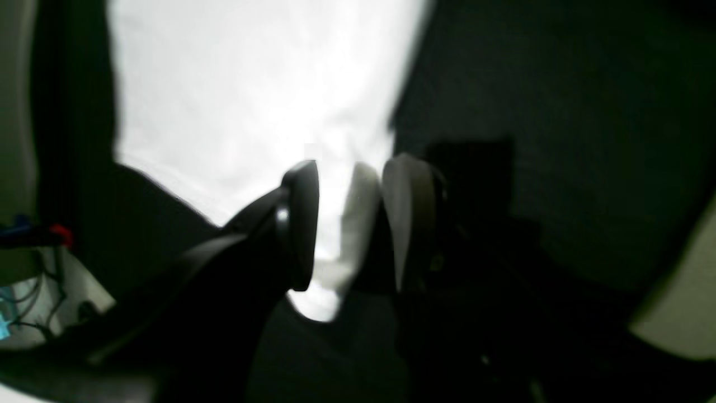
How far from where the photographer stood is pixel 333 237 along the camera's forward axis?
202 mm

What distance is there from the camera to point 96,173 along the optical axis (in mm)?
393

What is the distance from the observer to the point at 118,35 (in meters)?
0.283

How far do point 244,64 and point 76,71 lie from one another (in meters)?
0.307

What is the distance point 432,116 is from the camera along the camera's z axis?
15.1cm

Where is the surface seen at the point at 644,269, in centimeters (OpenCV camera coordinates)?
(11.8, 2.7, 12.6)

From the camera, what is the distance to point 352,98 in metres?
0.168

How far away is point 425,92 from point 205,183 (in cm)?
20.8

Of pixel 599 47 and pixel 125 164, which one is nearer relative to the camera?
pixel 599 47

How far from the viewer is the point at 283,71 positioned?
0.619ft

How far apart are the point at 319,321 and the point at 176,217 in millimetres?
188

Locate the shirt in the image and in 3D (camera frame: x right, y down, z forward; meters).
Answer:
[252,84], at (-0.076, -0.081, 0.206)

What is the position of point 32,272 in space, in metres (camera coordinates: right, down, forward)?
(-0.728, 0.148, 0.653)

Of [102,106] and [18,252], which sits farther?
[18,252]

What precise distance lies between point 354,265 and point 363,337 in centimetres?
5.4

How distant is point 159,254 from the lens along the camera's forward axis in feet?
1.144

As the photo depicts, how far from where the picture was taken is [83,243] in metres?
0.500

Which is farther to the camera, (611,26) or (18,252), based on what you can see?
(18,252)
